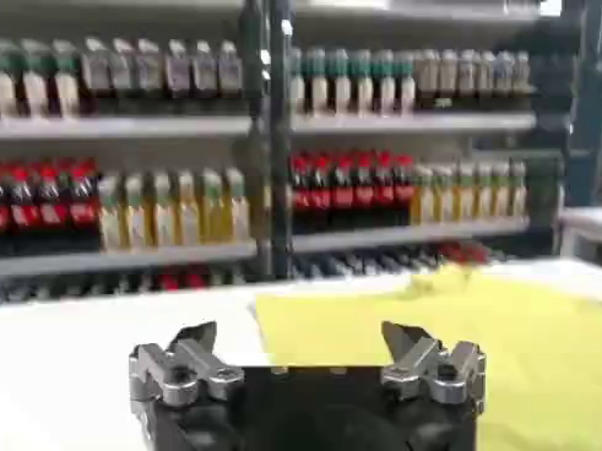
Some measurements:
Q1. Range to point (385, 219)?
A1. Maybe 135.3 cm.

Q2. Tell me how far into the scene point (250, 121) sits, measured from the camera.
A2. 113.4 cm, roughly.

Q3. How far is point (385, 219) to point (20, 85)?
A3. Around 111.9 cm, point to point.

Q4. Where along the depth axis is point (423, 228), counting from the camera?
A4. 135.5 cm, roughly.

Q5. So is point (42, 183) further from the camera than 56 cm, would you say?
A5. Yes

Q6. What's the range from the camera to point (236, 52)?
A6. I'd estimate 115.0 cm.

